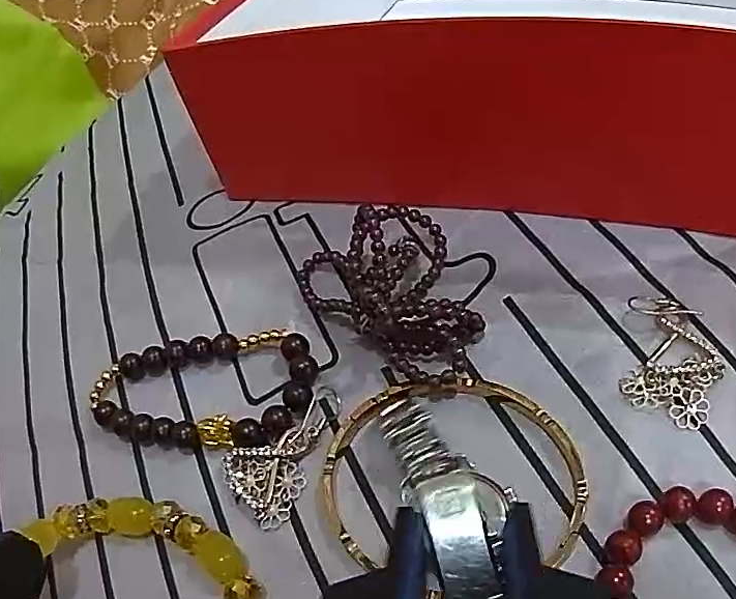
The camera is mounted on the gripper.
i need the depth for the spot at pixel (663, 258)
Answer in m. Round it. Leave out the unit. 0.17
i need the depth for the spot at pixel (348, 565)
Answer in m. Round it. Leave out the unit. 0.13
i need the depth for the spot at pixel (541, 75)
Answer in m. Round it. Leave out the unit. 0.15
i need the depth for the spot at pixel (709, 127)
Answer in m. Round it. Leave out the unit. 0.14
i need the depth for the spot at pixel (9, 255)
Answer in m. Round it. Leave out the unit. 0.26
i need the depth for the spot at pixel (229, 192)
Answer in m. Round it. Leave out the unit. 0.23
How far back from the lens is the spot at pixel (345, 65)? Answer in m. Round it. Leave out the unit. 0.17
